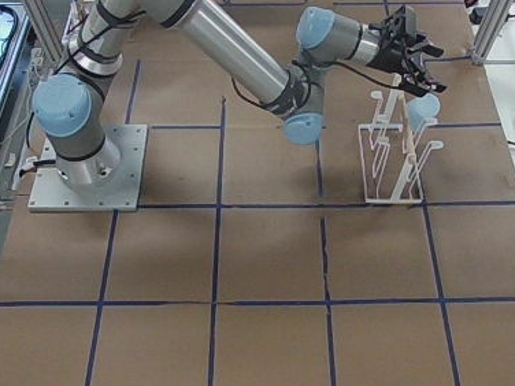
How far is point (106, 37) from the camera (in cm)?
100.9
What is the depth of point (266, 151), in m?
1.261
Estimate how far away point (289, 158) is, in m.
1.251
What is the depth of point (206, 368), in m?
0.997
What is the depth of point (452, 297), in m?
1.064
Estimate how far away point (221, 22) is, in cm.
82.6
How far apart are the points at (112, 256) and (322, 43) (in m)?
0.630
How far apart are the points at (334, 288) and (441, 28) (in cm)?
90.3
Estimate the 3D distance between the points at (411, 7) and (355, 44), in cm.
69.7
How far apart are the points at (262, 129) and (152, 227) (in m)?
0.383
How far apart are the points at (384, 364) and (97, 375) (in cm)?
56.3
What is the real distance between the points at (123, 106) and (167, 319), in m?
0.614
